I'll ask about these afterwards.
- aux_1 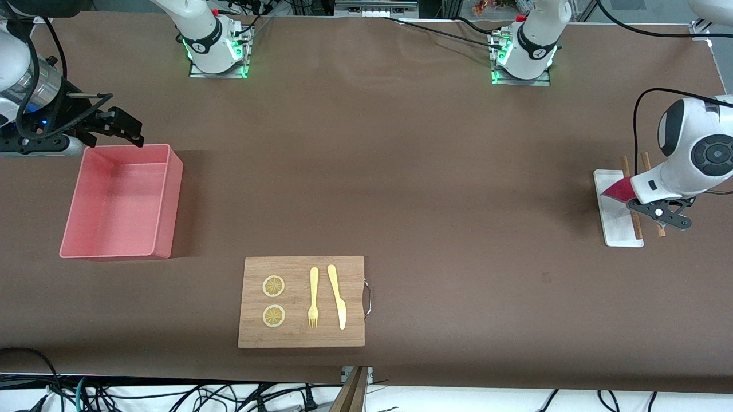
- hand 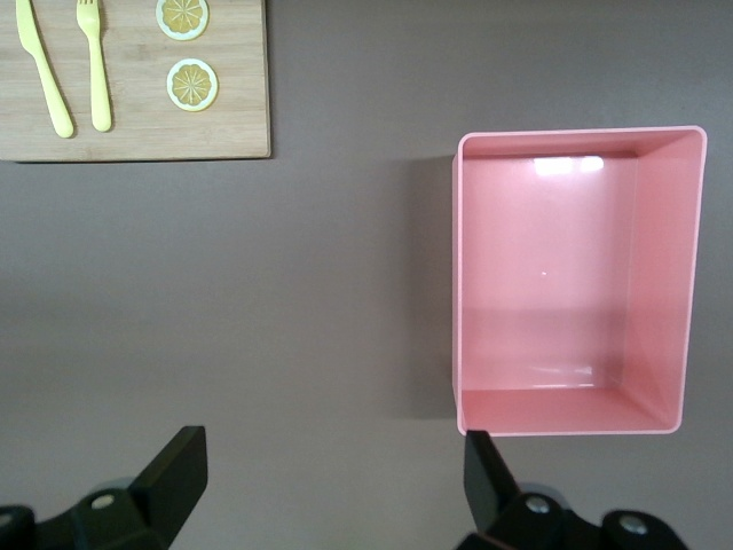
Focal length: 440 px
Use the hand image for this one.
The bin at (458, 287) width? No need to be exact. 25 cm.
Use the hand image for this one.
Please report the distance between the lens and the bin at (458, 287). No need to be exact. 46 cm.
